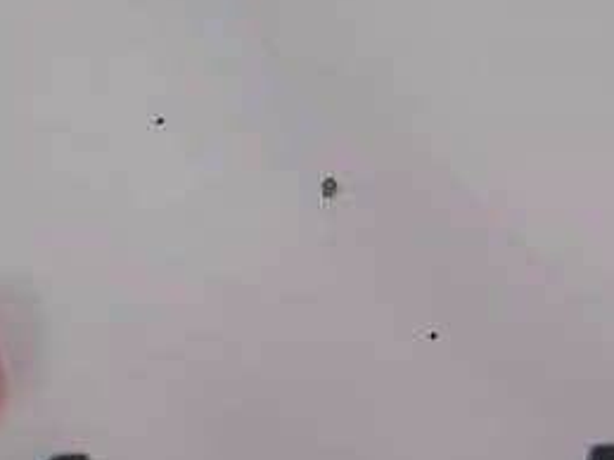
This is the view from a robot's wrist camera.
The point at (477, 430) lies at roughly 37.3 centimetres from the camera.
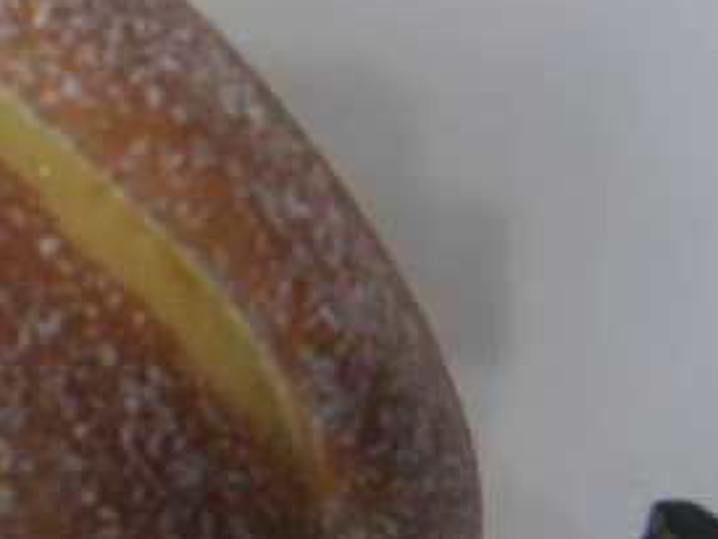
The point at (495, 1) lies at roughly 16.1 centimetres from the camera.
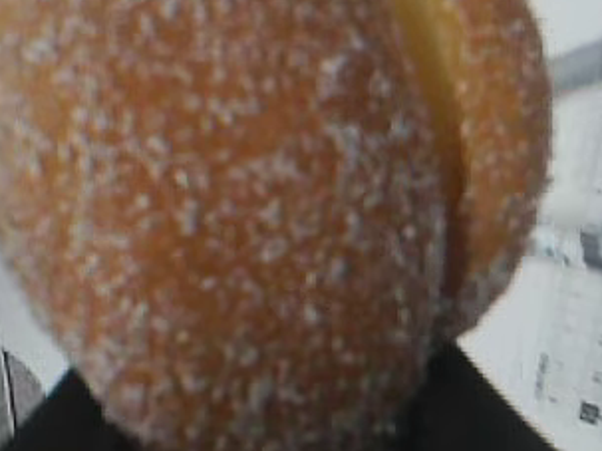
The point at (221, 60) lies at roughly 7.3 centimetres from the camera.
